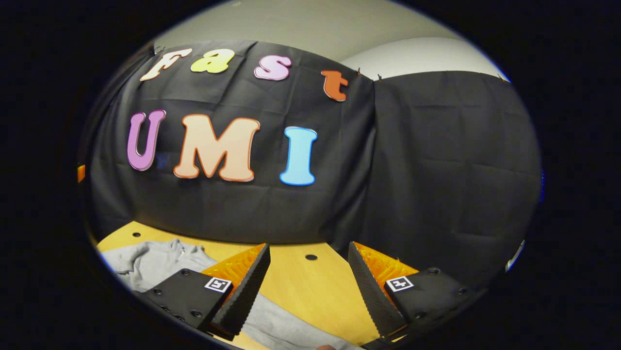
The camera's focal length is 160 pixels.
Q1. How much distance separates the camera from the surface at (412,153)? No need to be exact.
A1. 0.73 m

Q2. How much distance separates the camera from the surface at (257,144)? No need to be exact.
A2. 0.66 m

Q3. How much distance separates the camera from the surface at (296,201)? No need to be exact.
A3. 0.73 m

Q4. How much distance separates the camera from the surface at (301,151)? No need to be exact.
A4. 0.75 m

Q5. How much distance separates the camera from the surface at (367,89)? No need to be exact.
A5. 0.95 m

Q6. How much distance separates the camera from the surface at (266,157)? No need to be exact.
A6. 0.68 m

